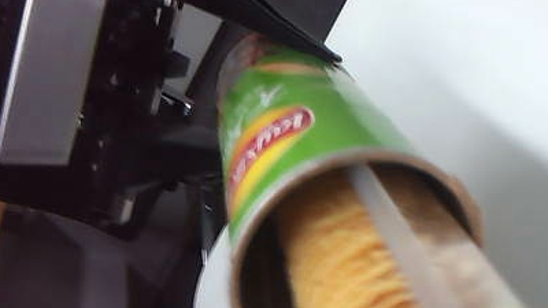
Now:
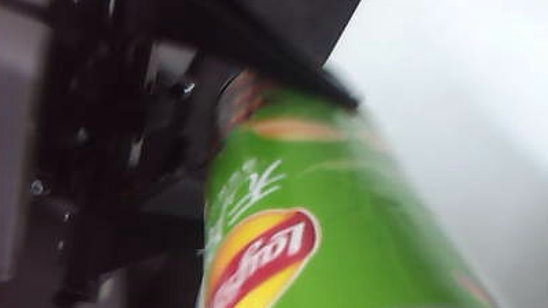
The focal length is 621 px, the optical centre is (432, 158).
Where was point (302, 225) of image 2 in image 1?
moved
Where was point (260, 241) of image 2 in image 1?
moved
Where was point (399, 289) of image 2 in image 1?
moved
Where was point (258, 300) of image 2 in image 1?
moved
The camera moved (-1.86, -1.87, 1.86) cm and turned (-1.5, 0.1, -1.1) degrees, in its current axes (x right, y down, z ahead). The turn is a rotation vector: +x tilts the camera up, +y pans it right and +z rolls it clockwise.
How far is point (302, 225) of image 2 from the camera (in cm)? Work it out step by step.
In image 1: it moved, so can't triangulate
Estimated depth ≈ 14.4 cm
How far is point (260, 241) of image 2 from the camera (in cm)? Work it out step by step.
In image 1: it moved, so can't triangulate
Estimated depth ≈ 14.4 cm
